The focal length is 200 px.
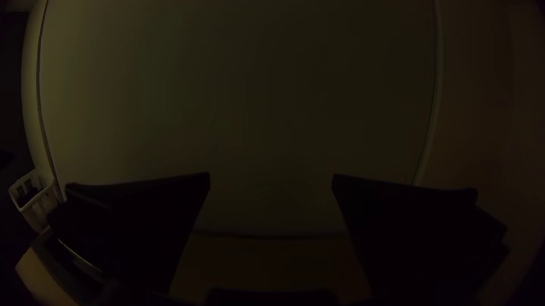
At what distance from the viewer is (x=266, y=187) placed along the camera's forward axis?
552mm

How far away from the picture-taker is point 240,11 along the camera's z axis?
0.423 metres

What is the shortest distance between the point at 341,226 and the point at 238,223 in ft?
1.174

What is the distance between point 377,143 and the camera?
1.700ft

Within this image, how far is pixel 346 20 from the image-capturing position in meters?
0.425

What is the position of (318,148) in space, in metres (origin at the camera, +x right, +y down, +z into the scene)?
(0.127, 0.051, 0.520)

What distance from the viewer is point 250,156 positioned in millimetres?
527

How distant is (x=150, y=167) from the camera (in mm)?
546

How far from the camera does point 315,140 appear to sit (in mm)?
515

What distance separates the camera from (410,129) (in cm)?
50.7

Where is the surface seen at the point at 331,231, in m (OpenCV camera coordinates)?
(0.212, 0.363, 0.601)

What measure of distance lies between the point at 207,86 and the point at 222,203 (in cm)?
35.5

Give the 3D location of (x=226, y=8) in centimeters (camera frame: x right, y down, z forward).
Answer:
(-11.4, -30.8, 42.0)

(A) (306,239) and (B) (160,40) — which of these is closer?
(B) (160,40)

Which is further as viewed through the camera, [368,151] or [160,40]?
[368,151]

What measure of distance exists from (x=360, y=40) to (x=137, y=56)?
634mm

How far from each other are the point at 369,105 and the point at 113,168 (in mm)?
900

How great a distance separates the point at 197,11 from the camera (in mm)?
419

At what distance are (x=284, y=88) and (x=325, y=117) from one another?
0.436 ft

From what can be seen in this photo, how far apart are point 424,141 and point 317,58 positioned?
18.66 inches
